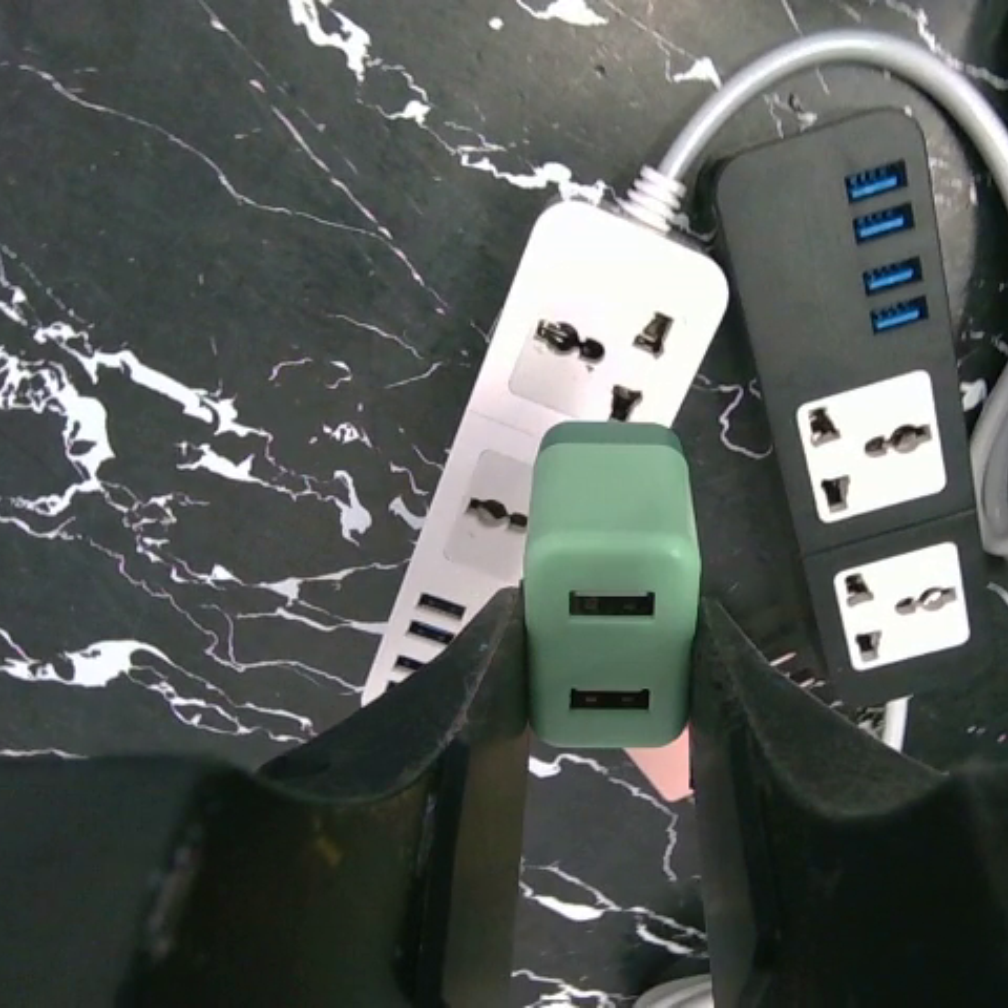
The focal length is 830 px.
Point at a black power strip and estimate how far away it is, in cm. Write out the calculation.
Pixel: (857, 316)
Edge pixels: (776, 443), (965, 416)
Size in the image = √((965 - 776)² + (443 - 416)²) = 191 px
Physical size ≈ 4.8 cm
Depth = focal length · physical size / size in the image = 830 · 4.8 / 191 = 20.9 cm
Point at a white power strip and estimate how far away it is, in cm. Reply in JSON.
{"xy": [599, 347], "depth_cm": 19.8}
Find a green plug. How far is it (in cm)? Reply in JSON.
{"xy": [612, 494], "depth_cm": 12.7}
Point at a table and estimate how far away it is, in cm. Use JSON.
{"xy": [221, 316], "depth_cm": 22.1}
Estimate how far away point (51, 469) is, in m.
0.238
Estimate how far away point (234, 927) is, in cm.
3.0
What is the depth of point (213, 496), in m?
0.243
